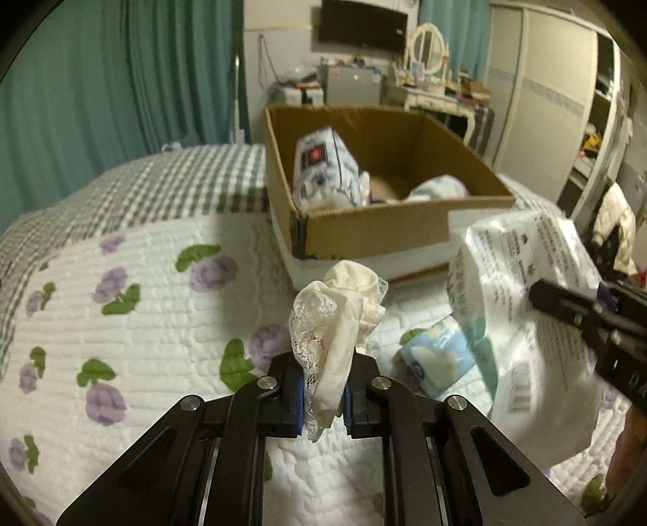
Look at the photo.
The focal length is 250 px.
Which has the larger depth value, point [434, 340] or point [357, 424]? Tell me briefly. I think point [434, 340].
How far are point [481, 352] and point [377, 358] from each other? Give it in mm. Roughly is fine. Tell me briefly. ~96 mm
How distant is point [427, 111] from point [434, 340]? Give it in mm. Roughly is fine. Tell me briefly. About 2333 mm.
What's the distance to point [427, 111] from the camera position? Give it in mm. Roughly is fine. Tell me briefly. The camera is 1754 mm from point [427, 111].
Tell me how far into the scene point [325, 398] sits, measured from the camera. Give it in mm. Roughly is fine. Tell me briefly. That's 73 mm.
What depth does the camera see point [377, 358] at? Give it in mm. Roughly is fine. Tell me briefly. That's 191 mm.
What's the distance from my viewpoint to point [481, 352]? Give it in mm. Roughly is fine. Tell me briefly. 108 mm from the camera.
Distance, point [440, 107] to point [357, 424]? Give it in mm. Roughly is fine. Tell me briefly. 2119 mm or so.
